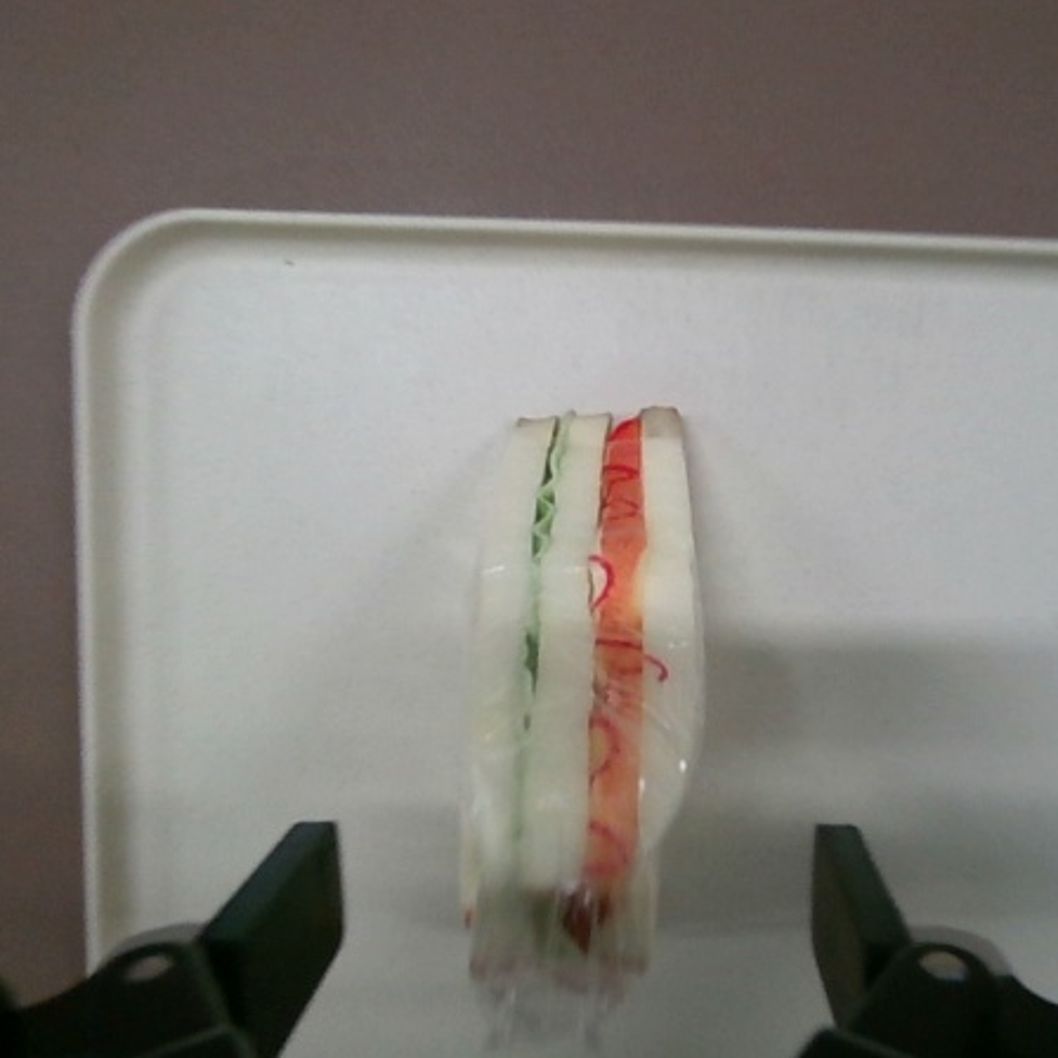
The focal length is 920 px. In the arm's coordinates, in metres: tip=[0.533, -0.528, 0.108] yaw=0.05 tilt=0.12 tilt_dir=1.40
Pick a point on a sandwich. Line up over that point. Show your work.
Sandwich: pixel (579, 709)
Going straight down, the gripper lands at: (585, 830)
Error right in the image ~ -0.001 m
Error up in the image ~ 0.021 m
Image right, in the arm's axes = (cos(yaw), sin(yaw)) = (cos(0.05), sin(0.05)) = (0.999, 0.050)
Image up, in the arm's axes = (-sin(yaw), cos(yaw)) = (-0.050, 0.999)
Move = error right * image right + error up * image up = -0.001 * (0.999, 0.050) + 0.021 * (-0.050, 0.999) = (-0.002, 0.021) m
Target = tip + move = (0.533, -0.528) + (-0.002, 0.021) = (0.531, -0.507) m
Length of the move = sqrt((-0.002)**2 + 0.021**2) = 0.021 m
Lined up before the move (within 0.02 m)? 0.021 >= 0.02, so no
